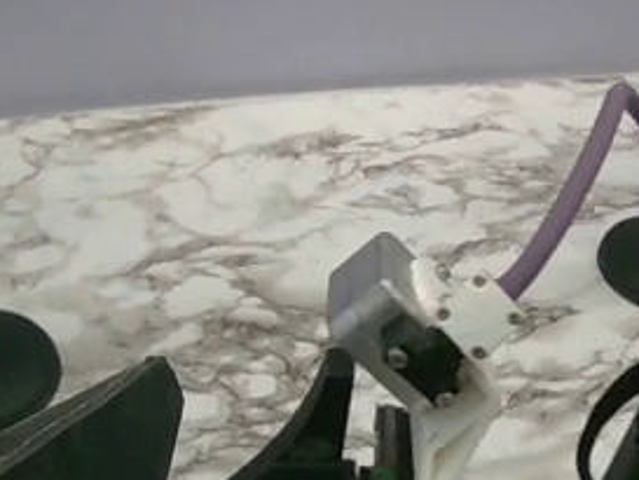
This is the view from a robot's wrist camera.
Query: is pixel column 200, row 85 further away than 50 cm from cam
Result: yes
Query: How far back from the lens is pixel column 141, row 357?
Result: 66.4 cm
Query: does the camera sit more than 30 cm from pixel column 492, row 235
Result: yes
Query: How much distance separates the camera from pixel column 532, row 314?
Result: 70.2 cm
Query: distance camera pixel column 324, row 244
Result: 75.6 cm
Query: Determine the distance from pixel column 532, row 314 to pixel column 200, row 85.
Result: 39.5 cm
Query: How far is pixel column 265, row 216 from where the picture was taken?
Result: 78.1 cm
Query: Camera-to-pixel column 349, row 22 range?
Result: 88.8 cm
